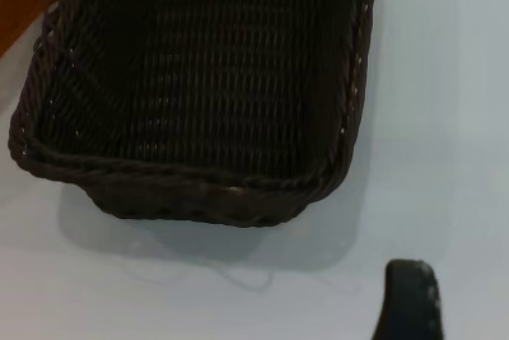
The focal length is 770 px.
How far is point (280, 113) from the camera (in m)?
0.55
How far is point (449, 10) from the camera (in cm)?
61.7
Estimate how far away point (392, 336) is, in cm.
10.1
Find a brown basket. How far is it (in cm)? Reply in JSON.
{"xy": [195, 85], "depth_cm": 56.4}
